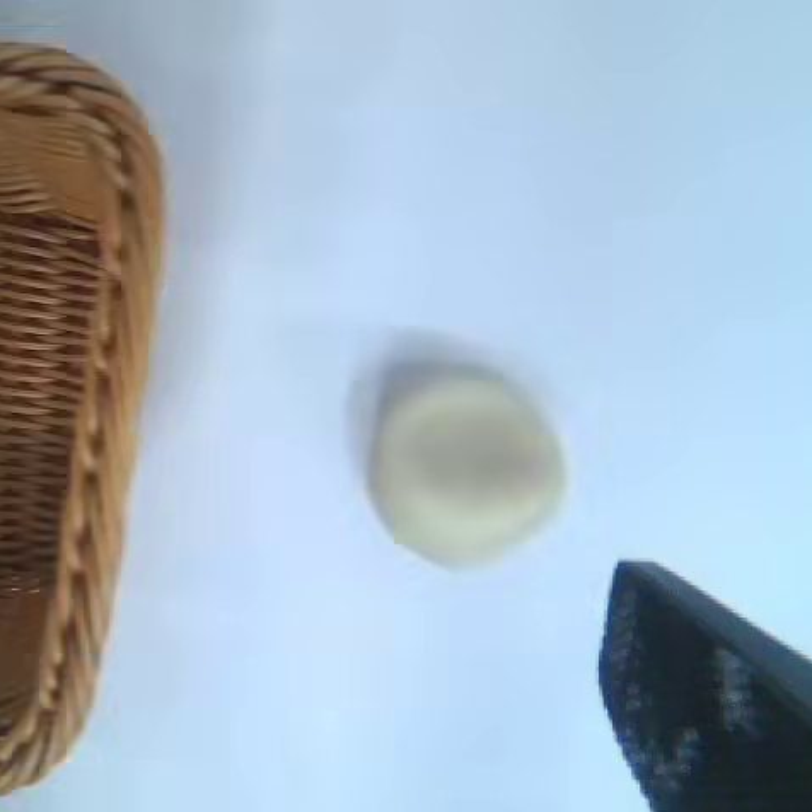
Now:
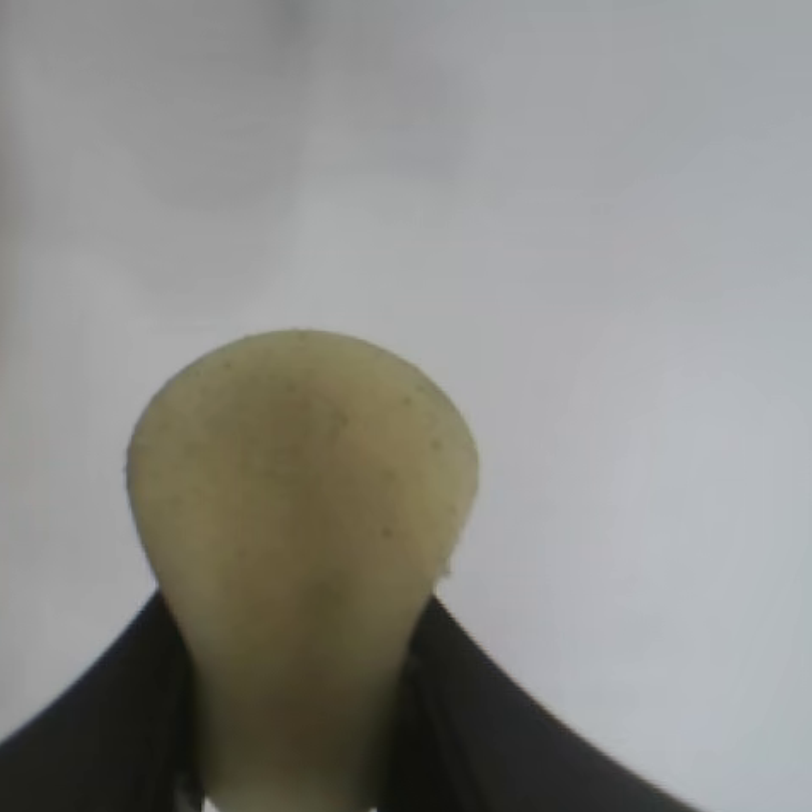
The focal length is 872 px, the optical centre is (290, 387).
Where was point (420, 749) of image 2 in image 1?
on the gripper
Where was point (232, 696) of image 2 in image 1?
moved
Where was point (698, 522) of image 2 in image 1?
[739, 585]
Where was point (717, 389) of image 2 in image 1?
[759, 475]
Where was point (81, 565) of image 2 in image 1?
[214, 579]
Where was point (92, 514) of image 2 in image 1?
[233, 534]
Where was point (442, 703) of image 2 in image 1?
on the gripper
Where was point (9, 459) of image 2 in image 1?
[170, 480]
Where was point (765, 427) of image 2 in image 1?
[795, 509]
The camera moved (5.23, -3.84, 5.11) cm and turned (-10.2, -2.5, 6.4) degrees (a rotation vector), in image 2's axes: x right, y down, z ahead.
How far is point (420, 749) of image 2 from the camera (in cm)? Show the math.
Same point in image 1: it moves with the camera, so can't triangulate
Estimated depth: about 8.2 cm
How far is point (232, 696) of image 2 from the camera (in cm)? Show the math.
Same point in image 1: it moved, so can't triangulate
Estimated depth: about 8.9 cm
